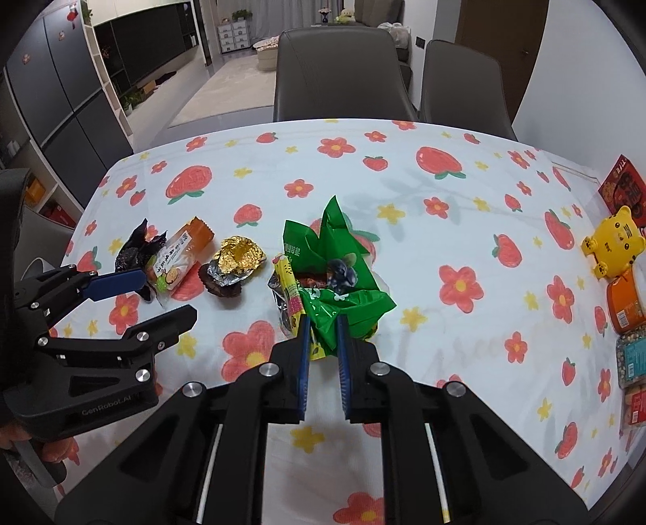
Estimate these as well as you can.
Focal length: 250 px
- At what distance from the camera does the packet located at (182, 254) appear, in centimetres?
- 22.2 cm.
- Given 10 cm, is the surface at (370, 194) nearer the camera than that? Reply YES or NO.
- NO
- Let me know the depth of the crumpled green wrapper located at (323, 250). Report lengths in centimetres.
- It's about 14.7 cm away.
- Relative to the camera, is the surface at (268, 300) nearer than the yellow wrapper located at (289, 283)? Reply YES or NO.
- NO
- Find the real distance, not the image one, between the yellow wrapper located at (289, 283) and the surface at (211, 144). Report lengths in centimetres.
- The distance is about 35.2 cm.
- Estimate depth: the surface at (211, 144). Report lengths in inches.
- It's roughly 14.3 in from the lens.
